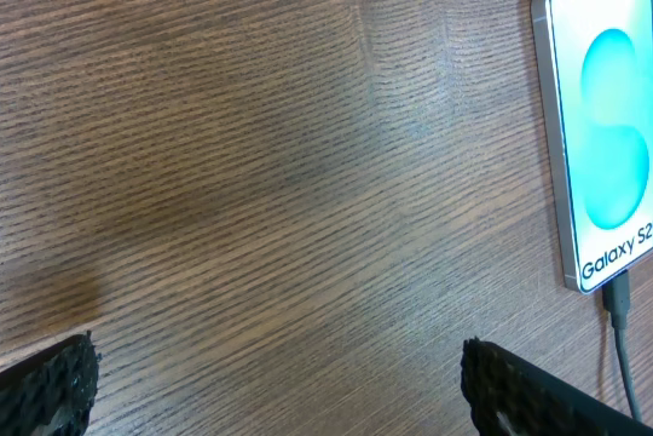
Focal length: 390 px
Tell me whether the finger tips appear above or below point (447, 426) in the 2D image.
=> above
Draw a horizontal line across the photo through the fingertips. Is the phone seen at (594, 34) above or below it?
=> above
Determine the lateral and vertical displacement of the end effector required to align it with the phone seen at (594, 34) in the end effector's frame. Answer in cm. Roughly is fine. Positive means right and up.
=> 13, 7
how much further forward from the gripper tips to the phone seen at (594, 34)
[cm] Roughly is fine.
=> 12
